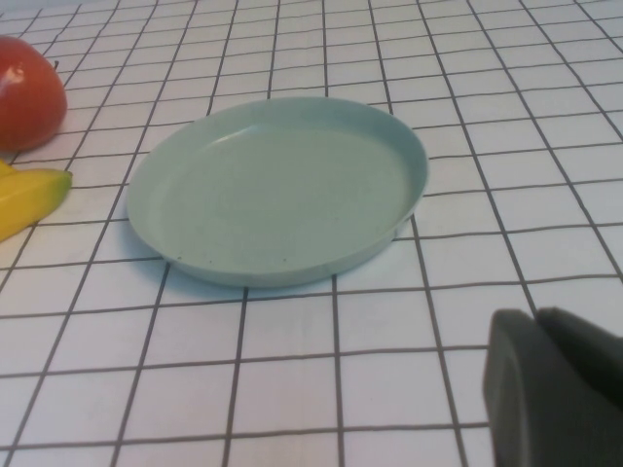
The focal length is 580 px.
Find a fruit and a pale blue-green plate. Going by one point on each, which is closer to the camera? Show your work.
Fruit: pixel (33, 101), depth ~ 43.1 cm
Pale blue-green plate: pixel (277, 192), depth ~ 37.9 cm
Depths: 37.9 < 43.1
Closer to the camera: pale blue-green plate
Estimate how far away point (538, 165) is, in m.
0.383
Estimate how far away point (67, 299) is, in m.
0.326
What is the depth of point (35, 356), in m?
0.297
